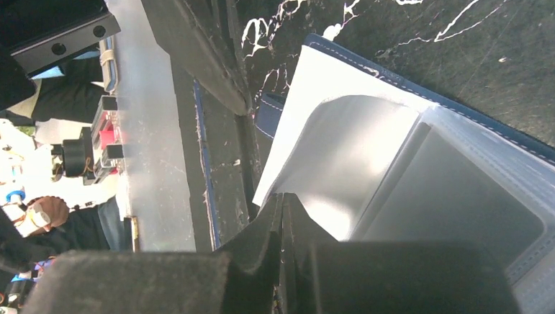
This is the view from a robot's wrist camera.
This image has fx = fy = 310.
Which is further off, pixel (226, 140) or pixel (95, 11)?
Answer: Pixel (226, 140) is more distant.
I need to know: is pixel (380, 71) over 5.7 centimetres from the camera? Reply YES or NO.
Answer: YES
Pixel (350, 159) is less than 30 centimetres from camera, true? Reply YES or NO.
Answer: YES
From the camera's point of view, is pixel (178, 148) more than 20 centimetres away? Reply YES or NO.
Answer: YES
Distance of pixel (220, 42) from the lens? Roughly is fine.
Answer: It's 13 centimetres away.
I'm wondering how far pixel (95, 11) is from pixel (178, 148). Roughly is fine.
Answer: Around 23 centimetres, point to point.
